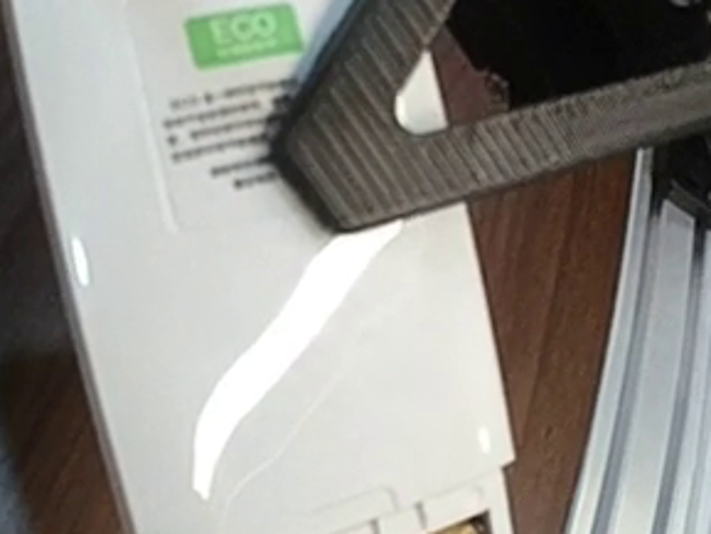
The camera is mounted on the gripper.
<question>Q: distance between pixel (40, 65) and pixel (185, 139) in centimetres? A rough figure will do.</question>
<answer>2</answer>
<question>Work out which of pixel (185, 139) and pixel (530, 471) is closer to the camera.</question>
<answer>pixel (185, 139)</answer>
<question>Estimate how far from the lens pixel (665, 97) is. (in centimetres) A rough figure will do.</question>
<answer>11</answer>
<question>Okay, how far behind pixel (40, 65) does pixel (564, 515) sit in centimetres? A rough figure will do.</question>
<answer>20</answer>
